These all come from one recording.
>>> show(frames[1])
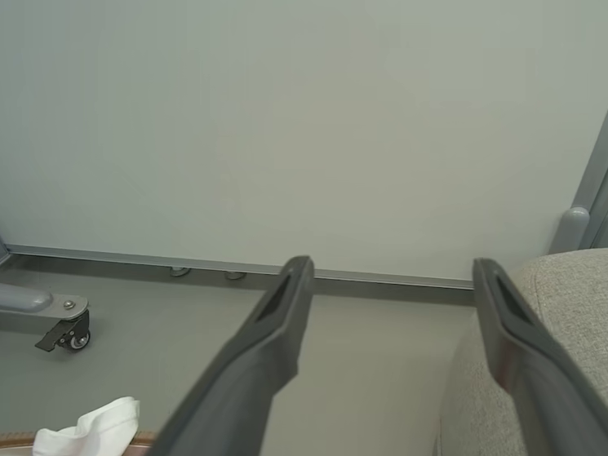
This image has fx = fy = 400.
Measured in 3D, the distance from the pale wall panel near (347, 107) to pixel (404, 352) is 382 millimetres.
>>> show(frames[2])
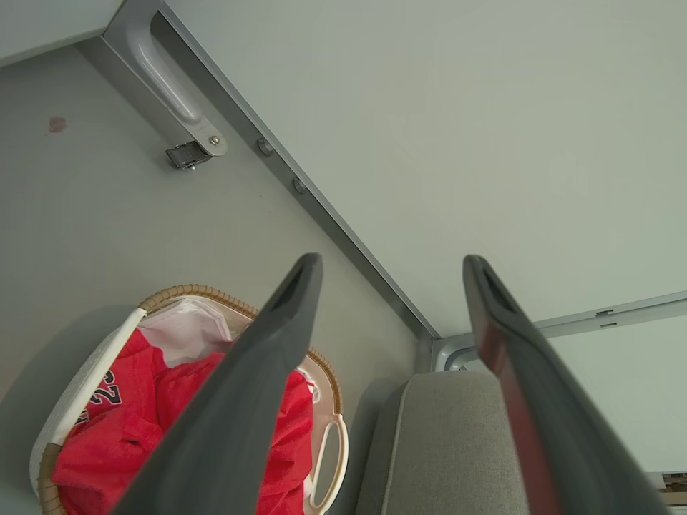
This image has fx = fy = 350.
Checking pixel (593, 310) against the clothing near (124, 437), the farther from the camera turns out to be pixel (593, 310).
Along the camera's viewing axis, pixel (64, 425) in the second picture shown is 264 millimetres out.
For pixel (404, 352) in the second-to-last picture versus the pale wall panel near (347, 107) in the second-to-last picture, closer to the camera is the pale wall panel near (347, 107) in the second-to-last picture.
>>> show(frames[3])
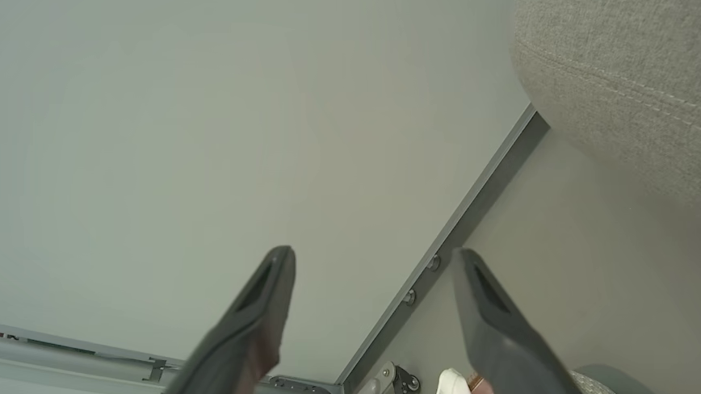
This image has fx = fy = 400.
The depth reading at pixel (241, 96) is 594 millimetres.
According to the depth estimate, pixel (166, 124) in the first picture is 583 millimetres from the camera.
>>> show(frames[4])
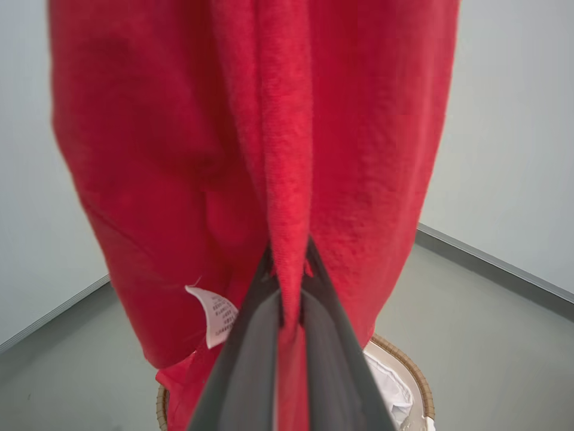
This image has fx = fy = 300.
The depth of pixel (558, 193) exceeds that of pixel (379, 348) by 70 millimetres.
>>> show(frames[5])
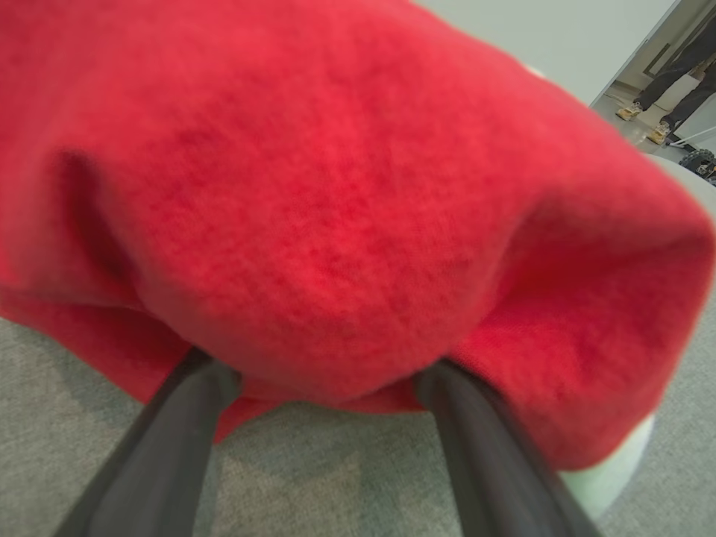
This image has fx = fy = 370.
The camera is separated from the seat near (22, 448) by 97 millimetres.
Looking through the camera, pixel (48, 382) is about 108 millimetres away.
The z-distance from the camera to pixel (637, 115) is 2867 millimetres.
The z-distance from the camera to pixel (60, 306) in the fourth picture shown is 496 millimetres.
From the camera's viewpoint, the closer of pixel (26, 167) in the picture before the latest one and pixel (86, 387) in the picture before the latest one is pixel (26, 167) in the picture before the latest one.
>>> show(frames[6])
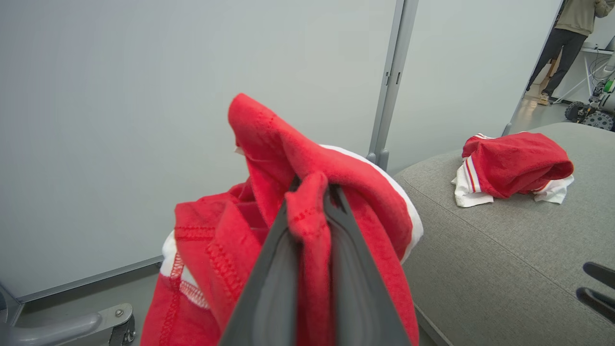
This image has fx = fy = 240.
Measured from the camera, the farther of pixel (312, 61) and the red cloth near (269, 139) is pixel (312, 61).
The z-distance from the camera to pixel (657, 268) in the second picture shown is 606 millimetres.
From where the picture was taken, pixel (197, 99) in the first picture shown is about 552 millimetres away.
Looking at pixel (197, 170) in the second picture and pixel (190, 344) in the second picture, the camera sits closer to pixel (190, 344) in the second picture.
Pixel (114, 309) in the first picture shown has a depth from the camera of 749 millimetres.
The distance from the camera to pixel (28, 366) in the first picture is 665 millimetres.
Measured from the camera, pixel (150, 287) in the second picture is 494 millimetres away.
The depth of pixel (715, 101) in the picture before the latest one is 2684 millimetres.
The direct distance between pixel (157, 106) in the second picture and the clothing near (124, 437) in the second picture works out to 466 millimetres.
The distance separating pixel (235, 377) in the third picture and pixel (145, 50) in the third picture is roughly 582 millimetres.
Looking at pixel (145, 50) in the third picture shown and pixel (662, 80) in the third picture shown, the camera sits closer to pixel (662, 80) in the third picture shown.
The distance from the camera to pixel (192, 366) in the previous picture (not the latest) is 77 millimetres.
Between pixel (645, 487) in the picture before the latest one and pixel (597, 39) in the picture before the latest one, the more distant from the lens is pixel (597, 39) in the picture before the latest one.
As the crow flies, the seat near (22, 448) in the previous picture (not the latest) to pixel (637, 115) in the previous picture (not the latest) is 3702 millimetres.
